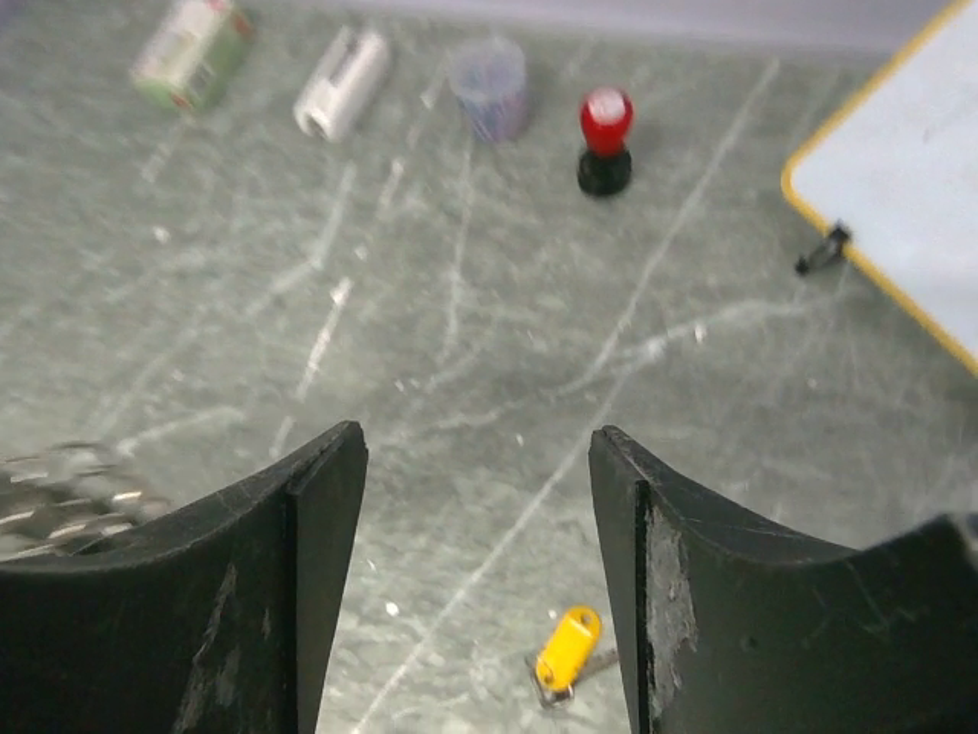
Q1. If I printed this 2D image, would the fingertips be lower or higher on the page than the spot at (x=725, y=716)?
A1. Higher.

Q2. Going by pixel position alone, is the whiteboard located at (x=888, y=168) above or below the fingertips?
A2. Above.

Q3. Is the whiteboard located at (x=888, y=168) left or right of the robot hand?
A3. Right.

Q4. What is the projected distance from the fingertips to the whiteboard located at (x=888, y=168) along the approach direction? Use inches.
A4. 9.8 in.

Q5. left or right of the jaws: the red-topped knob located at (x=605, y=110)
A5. Right.

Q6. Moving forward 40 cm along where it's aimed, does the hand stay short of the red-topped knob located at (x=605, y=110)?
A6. No.

